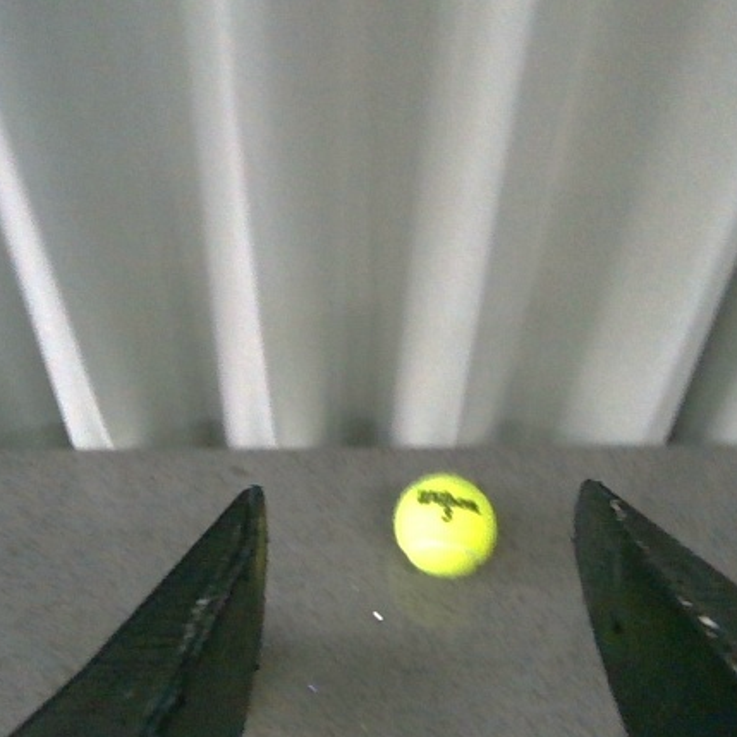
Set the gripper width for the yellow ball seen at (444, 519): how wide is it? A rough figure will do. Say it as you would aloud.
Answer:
three inches
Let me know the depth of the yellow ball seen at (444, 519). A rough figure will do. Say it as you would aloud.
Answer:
eighteen inches
